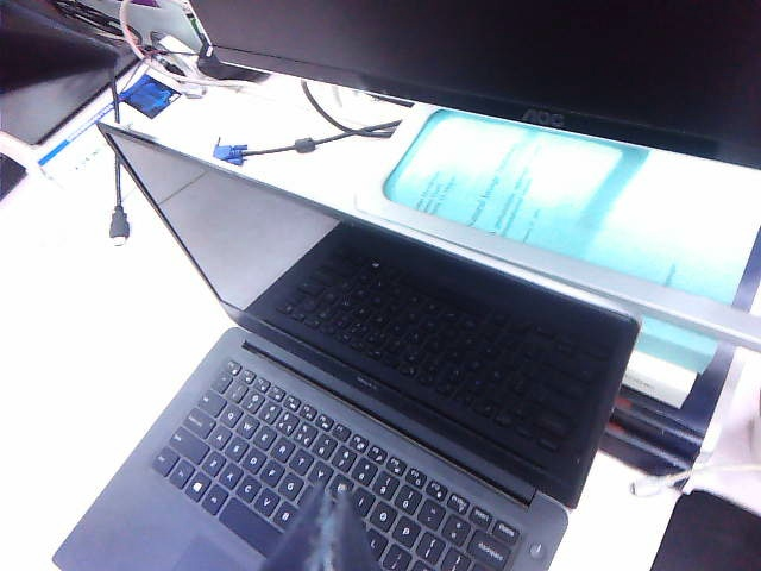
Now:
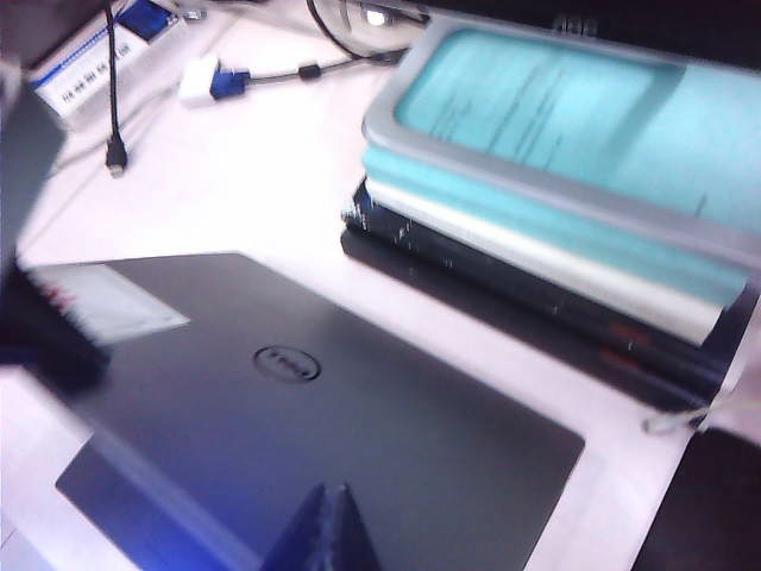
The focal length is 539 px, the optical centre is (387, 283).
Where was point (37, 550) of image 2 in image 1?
out of view
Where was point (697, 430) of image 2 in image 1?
[682, 491]
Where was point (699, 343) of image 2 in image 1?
[678, 406]
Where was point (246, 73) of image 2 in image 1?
[244, 146]
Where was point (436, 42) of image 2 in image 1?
[422, 122]
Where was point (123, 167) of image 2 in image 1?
[126, 238]
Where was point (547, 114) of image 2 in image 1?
[525, 190]
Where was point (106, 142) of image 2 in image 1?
[110, 214]
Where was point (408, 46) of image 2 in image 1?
[396, 121]
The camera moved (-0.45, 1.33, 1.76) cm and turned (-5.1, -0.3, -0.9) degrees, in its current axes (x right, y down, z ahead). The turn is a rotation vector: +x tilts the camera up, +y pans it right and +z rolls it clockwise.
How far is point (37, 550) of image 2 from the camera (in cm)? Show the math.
In image 1: out of view, so can't triangulate
Estimated depth ≈ 40.6 cm
